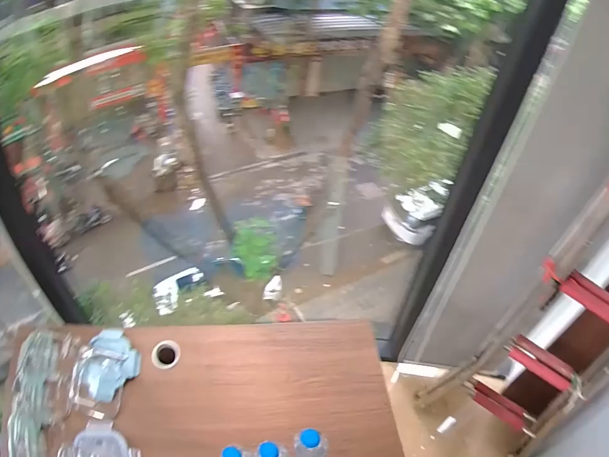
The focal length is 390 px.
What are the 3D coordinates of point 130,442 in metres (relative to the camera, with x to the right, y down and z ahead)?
(-0.392, 0.400, 0.644)

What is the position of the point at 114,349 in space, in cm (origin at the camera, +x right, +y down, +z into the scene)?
(-45.2, 25.0, 77.5)

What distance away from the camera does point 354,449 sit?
64.9 centimetres

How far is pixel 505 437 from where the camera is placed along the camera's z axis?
48.71 inches

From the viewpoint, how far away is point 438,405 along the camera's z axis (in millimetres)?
1374

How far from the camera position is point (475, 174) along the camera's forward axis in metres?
0.87

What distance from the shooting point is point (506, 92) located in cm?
70.4

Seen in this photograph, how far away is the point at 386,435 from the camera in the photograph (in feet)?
2.23

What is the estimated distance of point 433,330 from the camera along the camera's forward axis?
122.3 cm

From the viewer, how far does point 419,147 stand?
658.8 centimetres

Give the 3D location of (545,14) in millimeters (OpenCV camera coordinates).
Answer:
(428, -441, 568)

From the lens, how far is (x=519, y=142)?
0.73 metres
